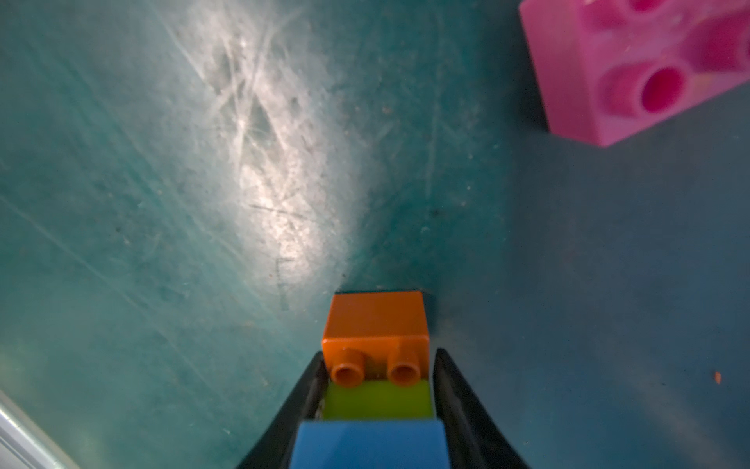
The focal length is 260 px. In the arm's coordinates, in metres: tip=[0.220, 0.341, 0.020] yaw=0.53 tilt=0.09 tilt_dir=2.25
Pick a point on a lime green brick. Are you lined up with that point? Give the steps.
Lime green brick: pixel (377, 403)
Going straight down, the gripper lands at: (386, 354)
Gap right in the picture: about -0.003 m
Gap up in the picture: about 0.011 m (measured parallel to the ground, though from here the point appears below the landing spot)
Picture right, in the arm's axes = (cos(yaw), sin(yaw)) = (cos(0.53), sin(0.53)) = (0.863, 0.506)
Picture up, in the arm's axes = (-sin(yaw), cos(yaw)) = (-0.506, 0.863)
Move = gap right * picture right + gap up * picture up = -0.003 * (0.863, 0.506) + 0.011 * (-0.506, 0.863) = (-0.008, 0.008) m
Goal = tip + move = (0.220, 0.341) + (-0.008, 0.008) = (0.212, 0.349) m
Length of the move = sqrt((-0.008)^2 + 0.008^2) = 0.011 m
Lined up (within 0.02 m)? 0.011 < 0.02, so yes
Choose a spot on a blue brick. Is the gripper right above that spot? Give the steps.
Blue brick: pixel (370, 444)
Going straight down, the gripper lands at: (386, 354)
Gap right in the picture: about -0.005 m
Gap up in the picture: about 0.019 m (measured parallel to the ground, though from here the point appears below the landing spot)
Picture right, in the arm's axes = (cos(yaw), sin(yaw)) = (cos(0.53), sin(0.53)) = (0.863, 0.506)
Picture up, in the arm's axes = (-sin(yaw), cos(yaw)) = (-0.506, 0.863)
Move = gap right * picture right + gap up * picture up = -0.005 * (0.863, 0.506) + 0.019 * (-0.506, 0.863) = (-0.014, 0.014) m
Goal = tip + move = (0.220, 0.341) + (-0.014, 0.014) = (0.206, 0.355) m
Length of the move = sqrt((-0.014)^2 + 0.014^2) = 0.01980 m
Lined up (within 0.02 m)? 0.01980 < 0.02, so yes
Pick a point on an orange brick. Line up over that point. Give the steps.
Orange brick: pixel (375, 321)
Going straight down, the gripper lands at: (386, 354)
Gap right in the picture: about -0.004 m
Gap up in the picture: about 0.027 m
Picture right, in the arm's axes = (cos(yaw), sin(yaw)) = (cos(0.53), sin(0.53)) = (0.863, 0.506)
Picture up, in the arm's axes = (-sin(yaw), cos(yaw)) = (-0.506, 0.863)
Move = gap right * picture right + gap up * picture up = -0.004 * (0.863, 0.506) + 0.027 * (-0.506, 0.863) = (-0.017, 0.021) m
Goal = tip + move = (0.220, 0.341) + (-0.017, 0.021) = (0.203, 0.362) m
Length of the move = sqrt((-0.017)^2 + 0.021^2) = 0.027 m
Lined up before the move (within 0.02 m)? 0.027 >= 0.02, so no
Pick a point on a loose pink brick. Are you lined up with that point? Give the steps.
Loose pink brick: pixel (633, 73)
Going straight down, the gripper lands at: (386, 354)
Gap right in the picture: about 0.044 m
Gap up in the picture: about 0.089 m
Picture right, in the arm's axes = (cos(yaw), sin(yaw)) = (cos(0.53), sin(0.53)) = (0.863, 0.506)
Picture up, in the arm's axes = (-sin(yaw), cos(yaw)) = (-0.506, 0.863)
Move = gap right * picture right + gap up * picture up = 0.044 * (0.863, 0.506) + 0.089 * (-0.506, 0.863) = (-0.007, 0.099) m
Goal = tip + move = (0.220, 0.341) + (-0.007, 0.099) = (0.213, 0.440) m
Length of the move = sqrt((-0.007)^2 + 0.099^2) = 0.099 m
Lined up (within 0.02 m)? 0.099 >= 0.02, so no
